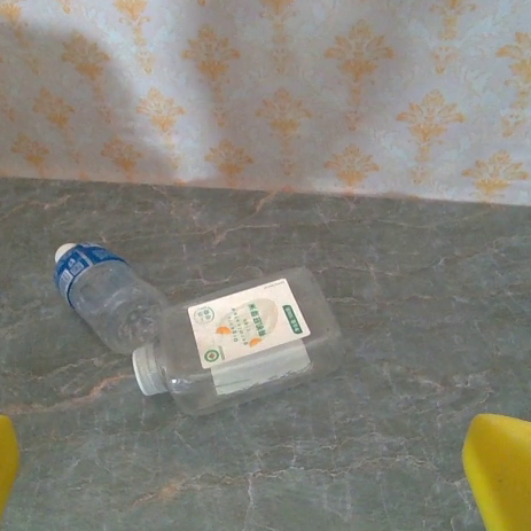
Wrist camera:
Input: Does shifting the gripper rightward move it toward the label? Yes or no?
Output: No
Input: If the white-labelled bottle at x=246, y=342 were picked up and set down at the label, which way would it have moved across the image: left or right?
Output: left
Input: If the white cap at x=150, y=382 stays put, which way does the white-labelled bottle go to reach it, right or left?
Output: left
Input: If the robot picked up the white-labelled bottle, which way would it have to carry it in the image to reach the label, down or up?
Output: up
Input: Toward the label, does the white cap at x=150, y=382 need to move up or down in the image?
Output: up
